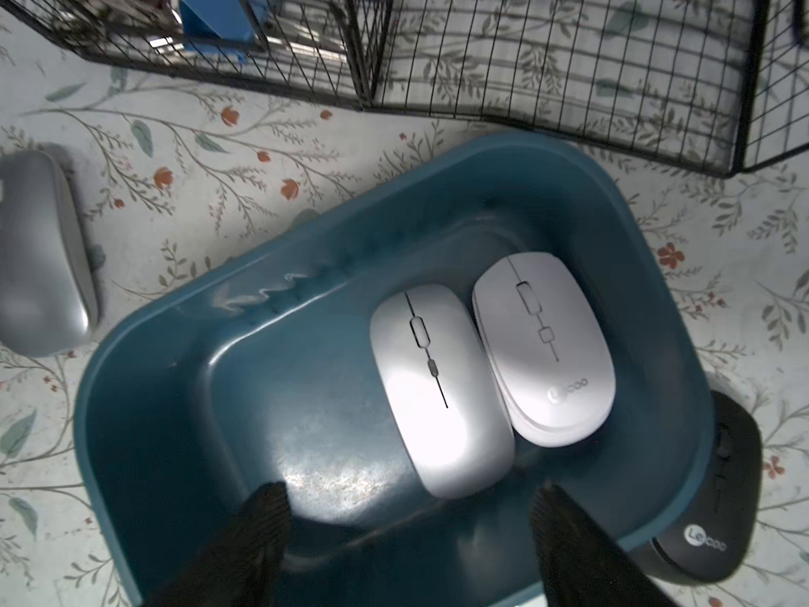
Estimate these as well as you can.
from the fingertips, is the silver mouse at pixel 23,240 under 580 millimetres away
(Y/N) -> Y
